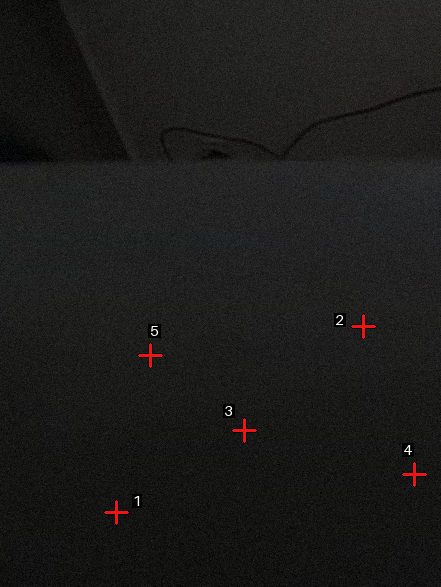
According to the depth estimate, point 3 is 0.05 m from the camera.
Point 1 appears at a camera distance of 0.05 m.
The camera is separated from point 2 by 0.05 m.
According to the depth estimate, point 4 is 0.05 m from the camera.
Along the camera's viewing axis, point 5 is 0.05 m out.
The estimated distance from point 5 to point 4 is 0.02 m.
